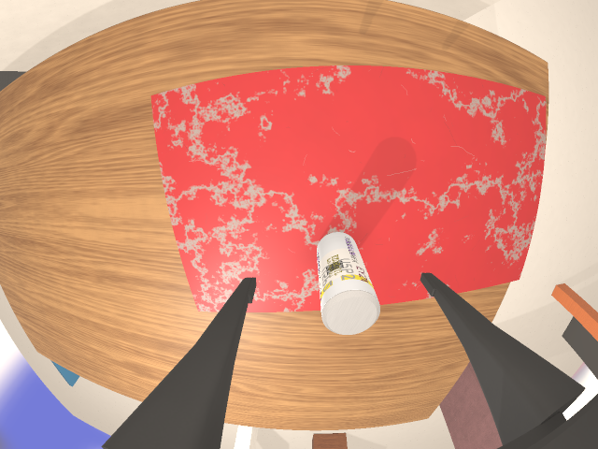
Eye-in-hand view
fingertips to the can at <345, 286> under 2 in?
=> no
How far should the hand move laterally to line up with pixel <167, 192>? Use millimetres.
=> 199 left
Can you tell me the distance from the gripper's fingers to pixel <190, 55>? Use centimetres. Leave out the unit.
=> 30.9
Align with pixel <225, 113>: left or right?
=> left
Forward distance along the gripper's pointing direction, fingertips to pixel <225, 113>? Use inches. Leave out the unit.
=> 7.7
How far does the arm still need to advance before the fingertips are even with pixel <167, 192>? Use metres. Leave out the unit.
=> 0.196
